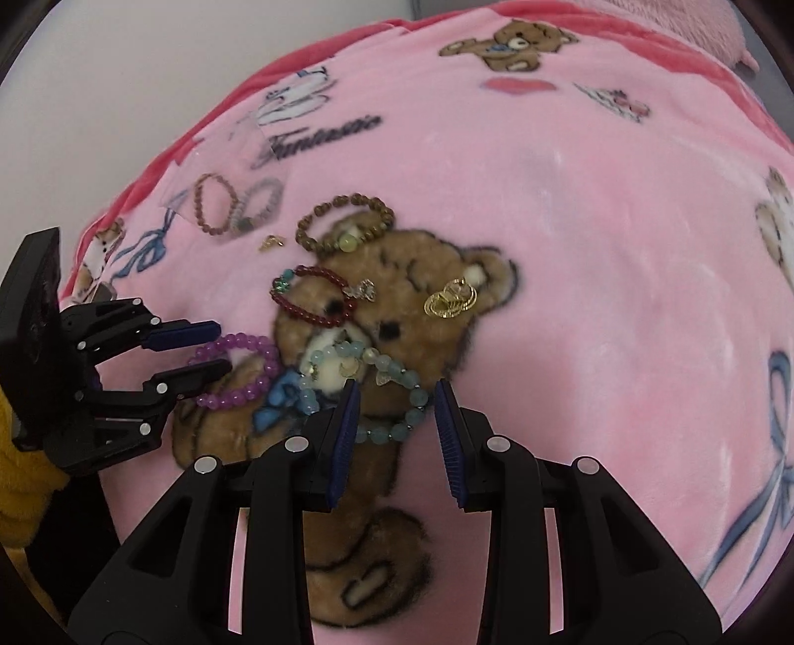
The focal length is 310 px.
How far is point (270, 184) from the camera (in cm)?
27.0
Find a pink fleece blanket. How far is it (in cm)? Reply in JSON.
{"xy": [561, 158], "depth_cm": 17.7}
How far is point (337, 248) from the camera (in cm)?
19.5
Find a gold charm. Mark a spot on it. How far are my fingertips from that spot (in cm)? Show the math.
Where the fingertips would meet: at (397, 397), depth ~ 12.9 cm
Gold charm: at (456, 298), depth ~ 15.5 cm
Forward = object depth - fingertip depth = 15.5 - 12.9 = 2.6 cm
Right of the fingertips ~ 3.1 cm
Down from the fingertips ~ -4.4 cm
Total distance = sqrt(forward**2 + right**2 + down**2) = sqrt(2.6**2 + 3.1**2 + (-4.4)**2) = 6.0 cm
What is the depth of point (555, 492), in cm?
6.1
